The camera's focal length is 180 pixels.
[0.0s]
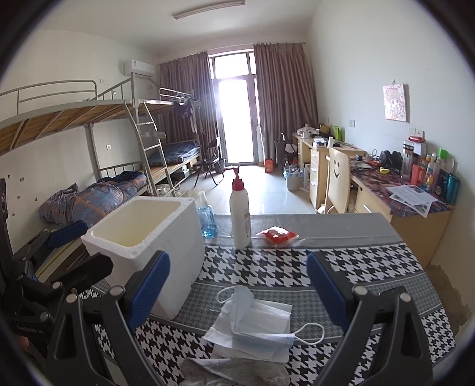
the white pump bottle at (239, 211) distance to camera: 40 cm.
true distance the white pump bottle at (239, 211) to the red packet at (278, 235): 12 cm.
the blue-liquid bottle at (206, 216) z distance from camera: 48 cm.
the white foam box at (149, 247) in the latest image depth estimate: 22 cm.
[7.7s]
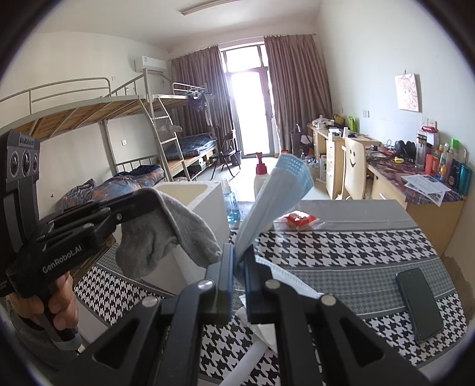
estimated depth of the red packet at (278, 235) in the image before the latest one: 44 cm.
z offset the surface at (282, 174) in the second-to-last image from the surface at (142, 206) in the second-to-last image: 294 cm.
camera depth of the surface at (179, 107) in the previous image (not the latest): 265 cm.
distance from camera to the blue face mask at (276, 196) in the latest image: 11 cm.
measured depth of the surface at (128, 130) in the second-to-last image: 271 cm.
